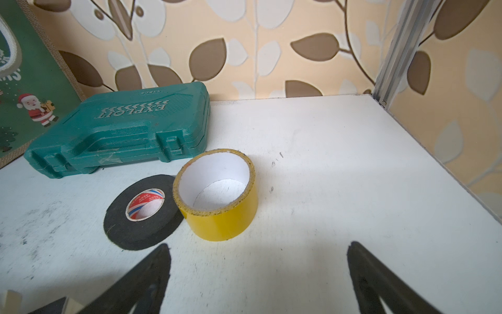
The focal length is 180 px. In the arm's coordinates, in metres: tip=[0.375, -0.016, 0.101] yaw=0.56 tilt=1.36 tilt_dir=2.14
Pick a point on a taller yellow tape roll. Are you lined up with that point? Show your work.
Taller yellow tape roll: at (217, 225)
Where the gripper would land, going straight down: (262, 306)
Gap right in the picture ≈ -0.043 m
Gap up in the picture ≈ 0.054 m
Picture right, in the arm's axes = (cos(yaw), sin(yaw)) = (cos(0.56), sin(0.56)) = (0.847, 0.531)
Picture up, in the arm's axes = (-sin(yaw), cos(yaw)) = (-0.531, 0.847)
Move = gap right × picture right + gap up × picture up = -0.043 × (0.847, 0.531) + 0.054 × (-0.531, 0.847) = (-0.065, 0.023) m
Goal = tip + move = (0.375, -0.016) + (-0.065, 0.023) = (0.310, 0.007) m
Length of the move = √((-0.065)² + 0.023²) = 0.069 m
Lined up (within 0.02 m)? 0.069 ≥ 0.02, so no
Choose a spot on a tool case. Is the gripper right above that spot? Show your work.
Tool case: at (143, 124)
Where the gripper would land, going straight down: (262, 306)
Gap right in the picture ≈ -0.186 m
Gap up in the picture ≈ 0.208 m
Picture right, in the arm's axes = (cos(yaw), sin(yaw)) = (cos(0.56), sin(0.56)) = (0.847, 0.531)
Picture up, in the arm's axes = (-sin(yaw), cos(yaw)) = (-0.531, 0.847)
Move = gap right × picture right + gap up × picture up = -0.186 × (0.847, 0.531) + 0.208 × (-0.531, 0.847) = (-0.268, 0.077) m
Goal = tip + move = (0.375, -0.016) + (-0.268, 0.077) = (0.107, 0.061) m
Length of the move = √((-0.268)² + 0.077²) = 0.279 m
Lined up (within 0.02 m)? 0.279 ≥ 0.02, so no
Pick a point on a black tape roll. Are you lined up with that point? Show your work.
Black tape roll: at (135, 236)
Where the gripper would land, going straight down: (262, 306)
Gap right in the picture ≈ -0.137 m
Gap up in the picture ≈ 0.054 m
Picture right, in the arm's axes = (cos(yaw), sin(yaw)) = (cos(0.56), sin(0.56)) = (0.847, 0.531)
Picture up, in the arm's axes = (-sin(yaw), cos(yaw)) = (-0.531, 0.847)
Move = gap right × picture right + gap up × picture up = -0.137 × (0.847, 0.531) + 0.054 × (-0.531, 0.847) = (-0.145, -0.027) m
Goal = tip + move = (0.375, -0.016) + (-0.145, -0.027) = (0.230, -0.043) m
Length of the move = √((-0.145)² + (-0.027)²) = 0.147 m
Lined up (within 0.02 m)? 0.147 ≥ 0.02, so no
